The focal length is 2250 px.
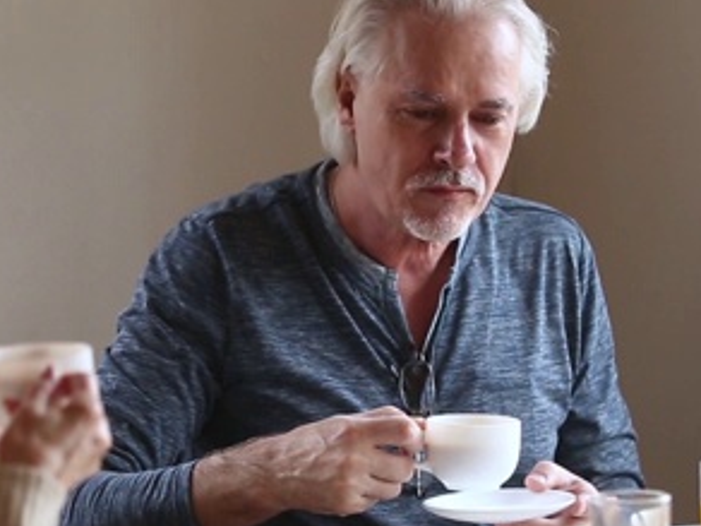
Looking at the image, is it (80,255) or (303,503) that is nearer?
(303,503)

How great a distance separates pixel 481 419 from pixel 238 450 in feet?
0.97

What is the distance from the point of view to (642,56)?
12.1ft

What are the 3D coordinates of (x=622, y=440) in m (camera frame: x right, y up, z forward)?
(0.35, -0.23, 2.88)

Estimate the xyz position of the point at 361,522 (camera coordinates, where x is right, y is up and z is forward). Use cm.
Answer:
(1, -31, 265)

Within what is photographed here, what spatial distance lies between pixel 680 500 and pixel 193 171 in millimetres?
954

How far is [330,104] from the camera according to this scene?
9.48ft

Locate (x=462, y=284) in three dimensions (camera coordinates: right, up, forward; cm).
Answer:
(14, -3, 281)

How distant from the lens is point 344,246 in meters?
2.79

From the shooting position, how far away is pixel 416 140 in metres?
2.75

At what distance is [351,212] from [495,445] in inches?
23.3

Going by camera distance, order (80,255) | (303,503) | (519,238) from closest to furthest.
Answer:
(303,503), (519,238), (80,255)

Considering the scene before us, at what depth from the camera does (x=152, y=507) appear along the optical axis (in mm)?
2512

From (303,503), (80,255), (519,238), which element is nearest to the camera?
(303,503)

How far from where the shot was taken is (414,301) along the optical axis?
2.81 meters

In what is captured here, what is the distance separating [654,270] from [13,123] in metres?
1.05

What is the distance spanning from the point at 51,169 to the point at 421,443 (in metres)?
1.35

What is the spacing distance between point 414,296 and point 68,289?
913 mm

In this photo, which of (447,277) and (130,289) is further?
(130,289)

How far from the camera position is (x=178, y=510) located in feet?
8.20

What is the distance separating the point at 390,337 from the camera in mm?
2754

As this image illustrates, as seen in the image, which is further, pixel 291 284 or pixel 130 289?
pixel 130 289

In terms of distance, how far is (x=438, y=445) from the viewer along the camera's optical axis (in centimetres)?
231
